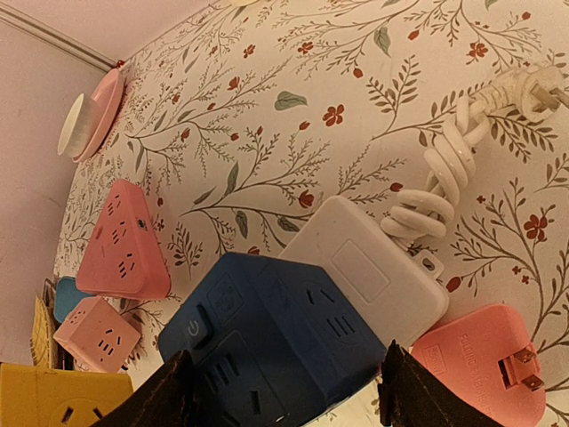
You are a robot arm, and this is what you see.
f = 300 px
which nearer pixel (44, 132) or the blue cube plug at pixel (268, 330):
blue cube plug at pixel (268, 330)
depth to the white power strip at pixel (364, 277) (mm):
128
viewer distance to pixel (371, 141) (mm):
176
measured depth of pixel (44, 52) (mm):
481
